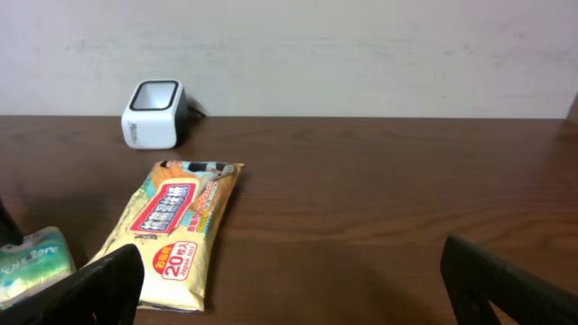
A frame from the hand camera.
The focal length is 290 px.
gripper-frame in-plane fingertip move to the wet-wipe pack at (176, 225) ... 0.108m to the left; 0.103m down.
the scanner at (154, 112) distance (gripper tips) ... 0.446m.
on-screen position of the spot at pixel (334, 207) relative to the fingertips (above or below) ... Above.
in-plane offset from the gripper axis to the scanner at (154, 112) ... 0.215m to the left; 0.052m down.
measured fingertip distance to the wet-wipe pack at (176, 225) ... 0.219m.
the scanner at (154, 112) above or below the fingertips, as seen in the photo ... Above.
